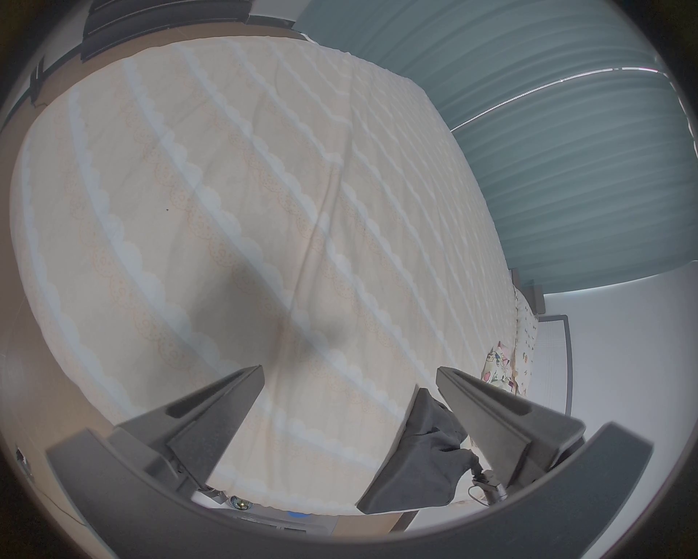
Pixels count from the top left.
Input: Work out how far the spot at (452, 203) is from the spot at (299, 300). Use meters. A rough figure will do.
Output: Approximately 0.50 m.
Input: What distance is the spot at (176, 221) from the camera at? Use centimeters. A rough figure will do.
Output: Approximately 11 cm.
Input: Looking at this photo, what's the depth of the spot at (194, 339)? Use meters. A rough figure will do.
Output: Approximately 0.11 m.
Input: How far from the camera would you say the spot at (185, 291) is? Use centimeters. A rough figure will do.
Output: Approximately 11 cm.
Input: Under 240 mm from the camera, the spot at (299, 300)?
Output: Yes.
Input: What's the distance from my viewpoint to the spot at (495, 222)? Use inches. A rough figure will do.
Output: Approximately 49 in.
